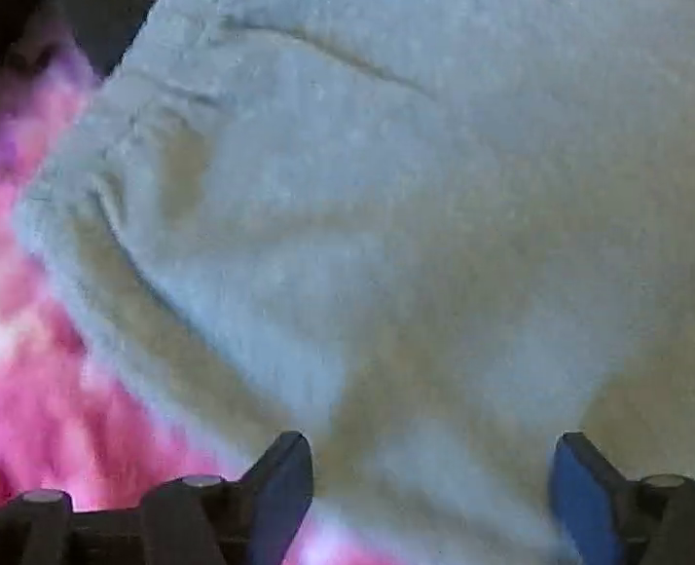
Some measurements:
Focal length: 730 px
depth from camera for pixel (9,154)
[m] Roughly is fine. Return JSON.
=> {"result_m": 0.26}
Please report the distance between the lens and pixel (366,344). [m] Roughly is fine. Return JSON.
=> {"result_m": 0.18}
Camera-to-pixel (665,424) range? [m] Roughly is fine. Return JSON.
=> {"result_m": 0.15}
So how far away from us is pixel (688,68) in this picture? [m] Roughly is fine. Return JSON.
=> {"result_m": 0.20}
